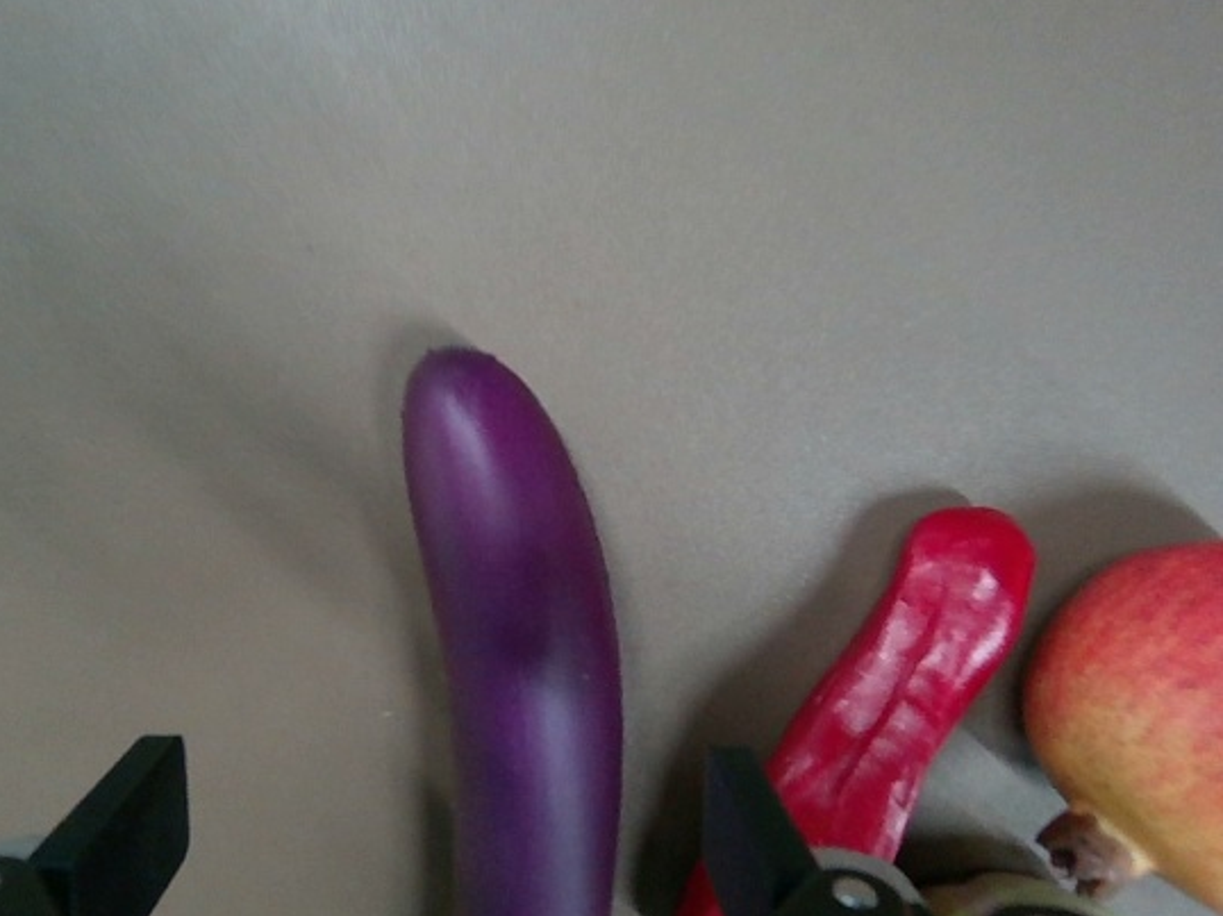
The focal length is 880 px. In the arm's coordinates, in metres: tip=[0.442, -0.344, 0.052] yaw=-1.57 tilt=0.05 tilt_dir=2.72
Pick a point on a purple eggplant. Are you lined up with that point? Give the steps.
Purple eggplant: at (503, 519)
Where the gripper would land: (457, 734)
Offset right in the picture ~ 0.011 m
Offset up in the picture ~ 0.048 m
Picture right, in the arm's axes = (cos(yaw), sin(yaw)) = (cos(-1.57), sin(-1.57)) = (0.001, -1.000)
Picture up, in the arm's axes = (-sin(yaw), cos(yaw)) = (1.000, 0.001)
Move = offset right * picture right + offset up * picture up = 0.011 * (0.001, -1.000) + 0.048 * (1.000, 0.001) = (0.048, -0.011) m
New position = tip + move = (0.442, -0.344) + (0.048, -0.011) = (0.490, -0.355) m
Length of the move = sqrt(0.048**2 + (-0.011)**2) = 0.049 m
Lined up (within 0.02 m)? 0.049 >= 0.02, so no
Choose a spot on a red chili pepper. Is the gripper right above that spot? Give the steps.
Red chili pepper: at (851, 760)
Where the gripper would land: (457, 734)
Offset right in the picture ~ 0.088 m
Offset up in the picture ~ -0.011 m
Picture right, in the arm's axes = (cos(yaw), sin(yaw)) = (cos(-1.57), sin(-1.57)) = (0.001, -1.000)
Picture up, in the arm's axes = (-sin(yaw), cos(yaw)) = (1.000, 0.001)
Move = offset right * picture right + offset up * picture up = 0.088 * (0.001, -1.000) + (-0.011) * (1.000, 0.001) = (-0.011, -0.088) m
New position = tip + move = (0.442, -0.344) + (-0.011, -0.088) = (0.431, -0.432) m
Length of the move = sqrt((-0.011)**2 + (-0.088)**2) = 0.089 m
Lined up (within 0.02 m)? 0.089 >= 0.02, so no
